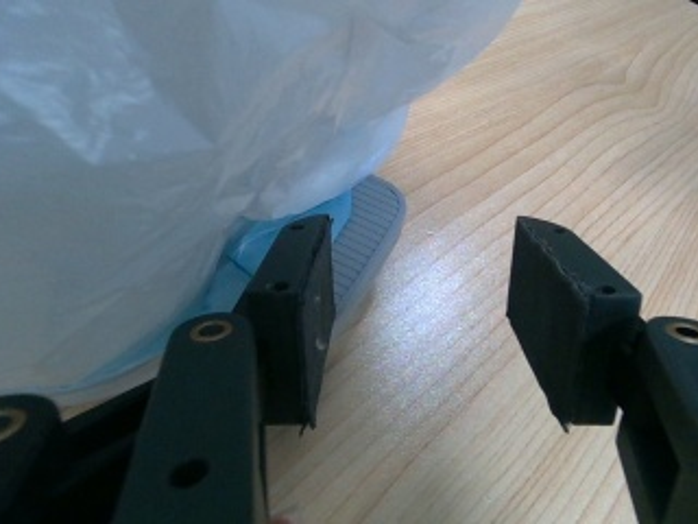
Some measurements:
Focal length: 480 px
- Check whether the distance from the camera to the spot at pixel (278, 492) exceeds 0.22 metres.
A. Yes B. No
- B. No
